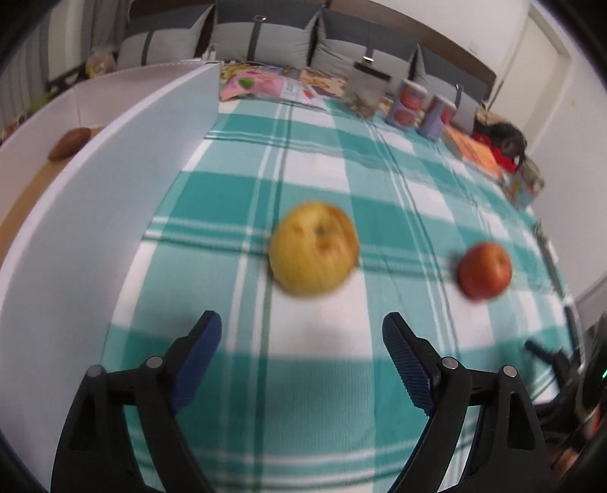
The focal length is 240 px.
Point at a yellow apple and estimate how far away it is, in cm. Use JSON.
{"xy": [314, 246], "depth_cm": 14.7}
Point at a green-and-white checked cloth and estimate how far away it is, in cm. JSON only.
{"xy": [310, 398], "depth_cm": 13.2}
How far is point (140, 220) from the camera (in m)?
0.159
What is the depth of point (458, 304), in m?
0.201
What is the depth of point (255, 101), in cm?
38.1
